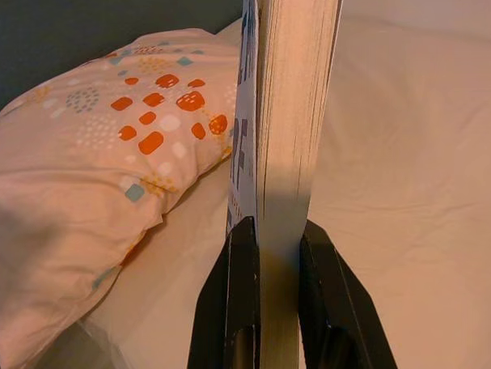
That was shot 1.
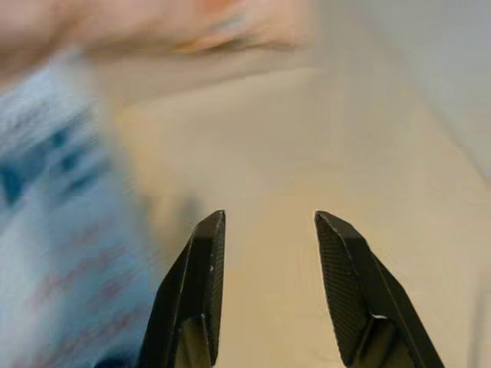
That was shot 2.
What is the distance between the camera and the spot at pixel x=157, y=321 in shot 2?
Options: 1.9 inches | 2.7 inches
2.7 inches
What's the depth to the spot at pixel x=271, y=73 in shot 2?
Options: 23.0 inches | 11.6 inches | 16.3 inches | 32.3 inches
16.3 inches
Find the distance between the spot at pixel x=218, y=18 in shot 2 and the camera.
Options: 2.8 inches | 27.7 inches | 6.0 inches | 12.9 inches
12.9 inches
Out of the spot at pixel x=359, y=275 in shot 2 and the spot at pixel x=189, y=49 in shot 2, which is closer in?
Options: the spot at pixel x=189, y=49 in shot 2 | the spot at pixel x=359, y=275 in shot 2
the spot at pixel x=359, y=275 in shot 2
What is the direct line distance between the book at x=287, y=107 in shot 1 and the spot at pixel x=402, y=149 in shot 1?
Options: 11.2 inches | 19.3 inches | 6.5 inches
19.3 inches
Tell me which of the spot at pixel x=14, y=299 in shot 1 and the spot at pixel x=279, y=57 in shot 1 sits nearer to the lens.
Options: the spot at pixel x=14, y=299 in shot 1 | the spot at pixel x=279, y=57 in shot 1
the spot at pixel x=279, y=57 in shot 1
